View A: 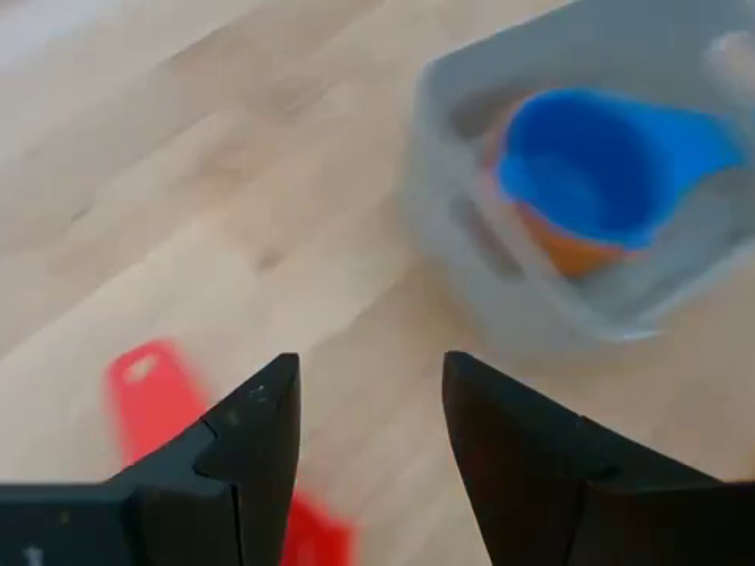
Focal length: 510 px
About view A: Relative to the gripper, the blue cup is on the right.
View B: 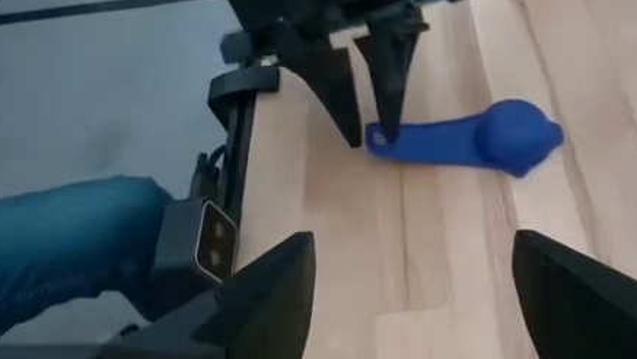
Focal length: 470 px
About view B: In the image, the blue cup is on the right.
